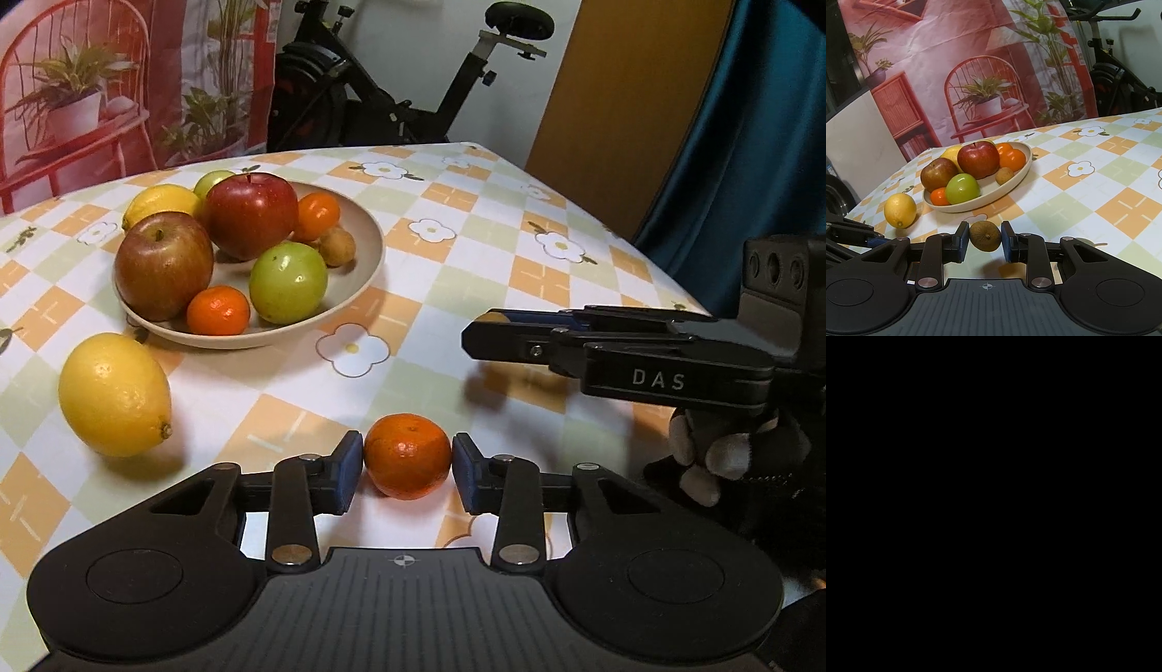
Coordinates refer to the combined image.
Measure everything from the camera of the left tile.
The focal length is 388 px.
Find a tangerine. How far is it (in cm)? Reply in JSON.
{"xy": [408, 463], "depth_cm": 14.3}
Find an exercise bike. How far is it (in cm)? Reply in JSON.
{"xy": [403, 104], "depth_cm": 89.0}
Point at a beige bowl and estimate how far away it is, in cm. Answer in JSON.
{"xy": [364, 236], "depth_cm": 28.6}
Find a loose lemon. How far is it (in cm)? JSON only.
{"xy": [114, 395], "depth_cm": 12.7}
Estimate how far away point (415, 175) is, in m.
0.430
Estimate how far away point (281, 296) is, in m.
0.202
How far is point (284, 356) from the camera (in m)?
0.216
